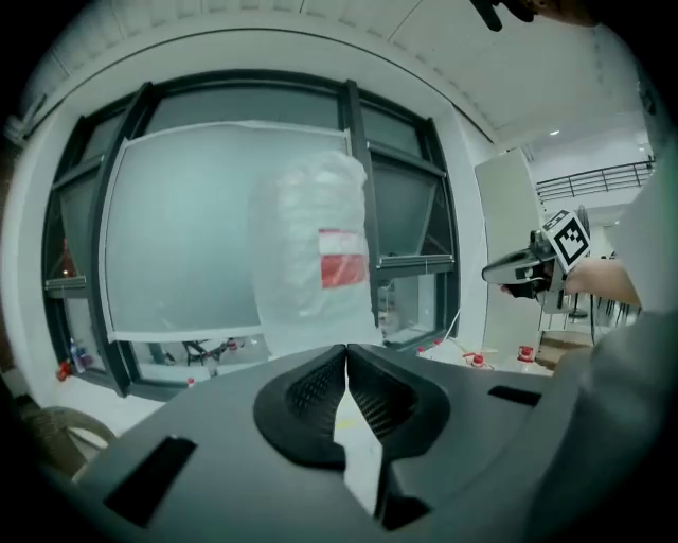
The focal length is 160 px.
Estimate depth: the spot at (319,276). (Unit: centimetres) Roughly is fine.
About 26 cm.

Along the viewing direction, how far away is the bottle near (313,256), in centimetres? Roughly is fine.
About 25 cm.

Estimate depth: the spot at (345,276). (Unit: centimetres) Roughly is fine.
About 28 cm.

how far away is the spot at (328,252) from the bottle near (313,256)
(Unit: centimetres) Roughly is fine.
About 3 cm.

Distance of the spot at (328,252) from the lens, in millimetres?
About 260 mm.

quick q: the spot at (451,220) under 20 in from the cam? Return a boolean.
False

